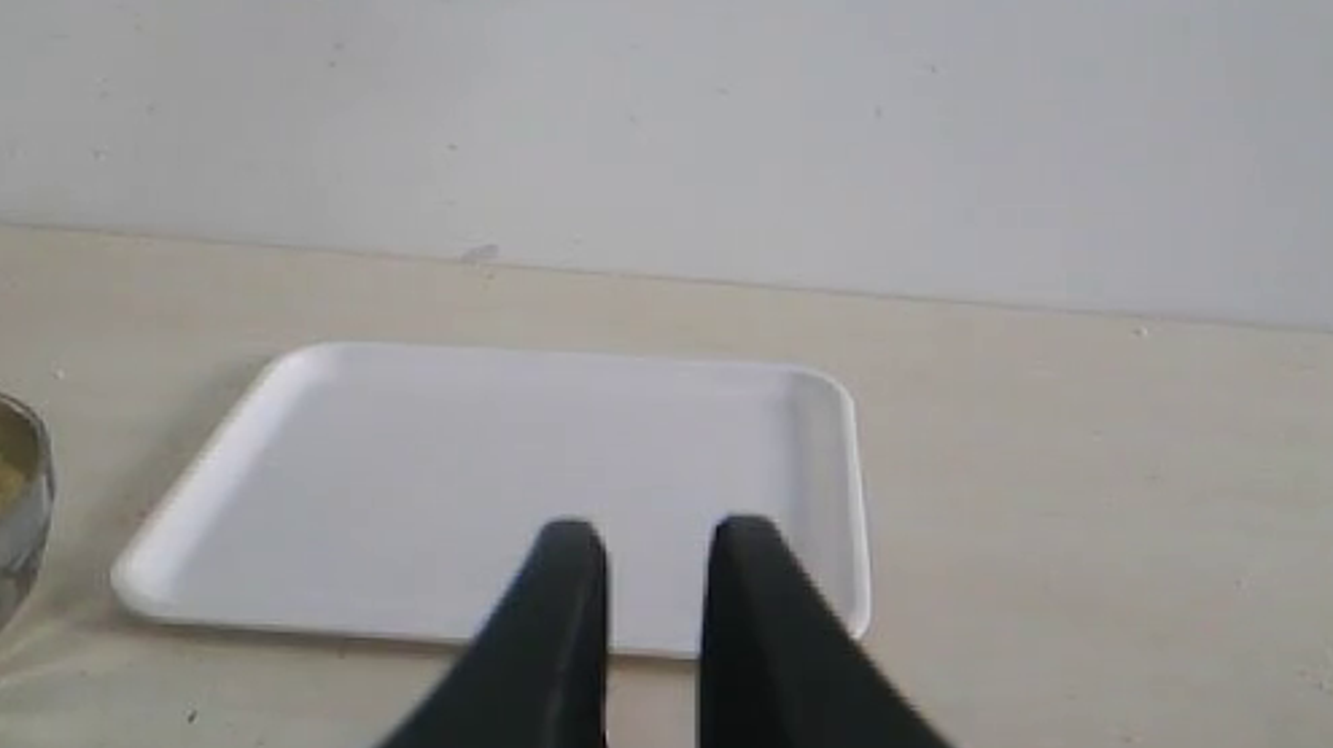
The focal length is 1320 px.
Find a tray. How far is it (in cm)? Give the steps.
Location: (378, 488)
Endpoints: (182, 478), (862, 519)
Span in the image = √((862 − 182)² + (519 − 478)²) = 681 px
Actual span ≈ 26.0 cm
Distance from the camera = focal length × actual span ÷ span in the image = 1320 × 26.0 ÷ 681 = 50.4 cm
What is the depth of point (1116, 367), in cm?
62.9
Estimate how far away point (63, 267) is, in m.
0.71
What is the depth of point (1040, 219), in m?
0.67
